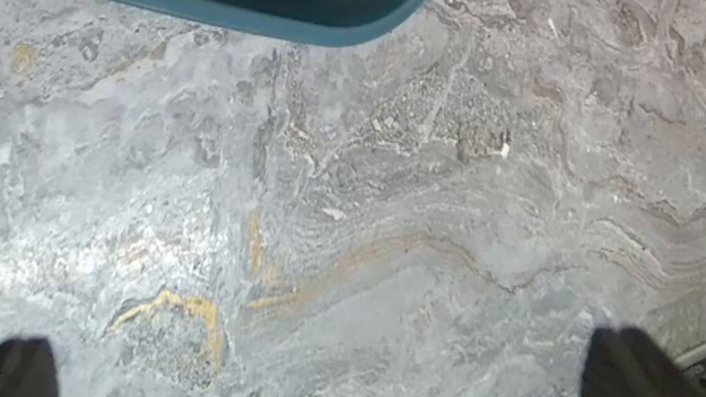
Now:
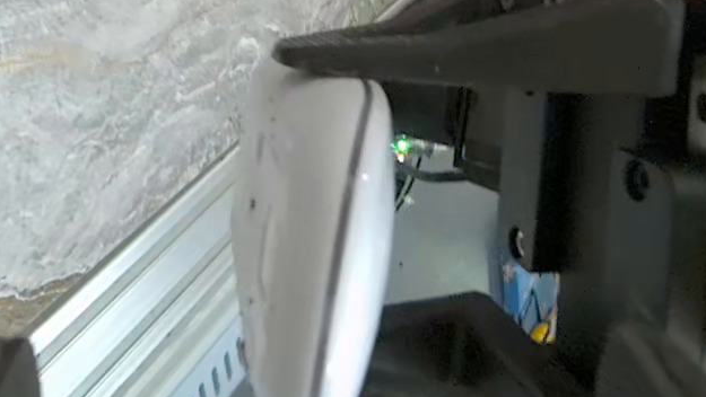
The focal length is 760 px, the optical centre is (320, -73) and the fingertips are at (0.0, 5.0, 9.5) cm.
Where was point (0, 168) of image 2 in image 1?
[401, 334]
